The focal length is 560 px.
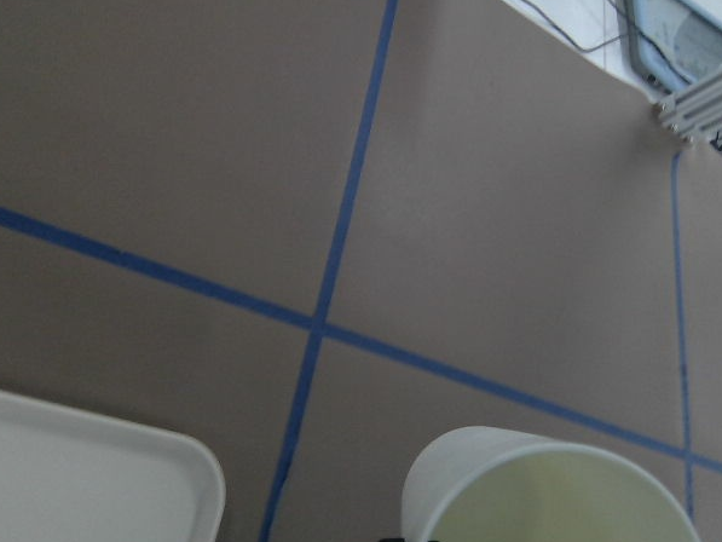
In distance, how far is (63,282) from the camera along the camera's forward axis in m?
0.316

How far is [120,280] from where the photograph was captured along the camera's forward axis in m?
0.331

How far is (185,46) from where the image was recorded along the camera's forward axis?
0.396 m

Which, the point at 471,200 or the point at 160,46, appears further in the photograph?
the point at 471,200

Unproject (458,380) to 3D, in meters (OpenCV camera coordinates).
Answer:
(0.074, 0.083, 0.426)

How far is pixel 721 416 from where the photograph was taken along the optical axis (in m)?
0.570

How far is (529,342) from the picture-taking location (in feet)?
1.548

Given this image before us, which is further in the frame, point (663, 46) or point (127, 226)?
point (663, 46)

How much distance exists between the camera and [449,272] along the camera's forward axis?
0.452m

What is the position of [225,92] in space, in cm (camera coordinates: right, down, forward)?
(-9.6, -12.7, 40.1)

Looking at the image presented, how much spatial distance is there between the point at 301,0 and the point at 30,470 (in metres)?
0.384

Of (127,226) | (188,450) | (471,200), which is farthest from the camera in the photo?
(471,200)

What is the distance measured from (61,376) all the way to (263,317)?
0.119 m

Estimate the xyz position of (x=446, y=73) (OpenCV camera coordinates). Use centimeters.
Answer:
(7.9, -18.3, 51.8)

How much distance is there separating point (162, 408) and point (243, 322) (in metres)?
0.070

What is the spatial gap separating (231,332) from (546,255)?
0.988 feet

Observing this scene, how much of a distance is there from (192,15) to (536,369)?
0.382 meters

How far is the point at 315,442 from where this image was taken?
359 millimetres

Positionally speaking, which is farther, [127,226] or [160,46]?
[160,46]

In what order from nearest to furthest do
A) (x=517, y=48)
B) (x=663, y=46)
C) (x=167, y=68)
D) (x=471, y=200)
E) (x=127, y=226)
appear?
(x=127, y=226), (x=167, y=68), (x=471, y=200), (x=517, y=48), (x=663, y=46)

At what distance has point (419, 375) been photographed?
41.1 centimetres

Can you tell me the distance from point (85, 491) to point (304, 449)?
0.405 feet

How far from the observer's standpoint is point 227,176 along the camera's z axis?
0.383 m
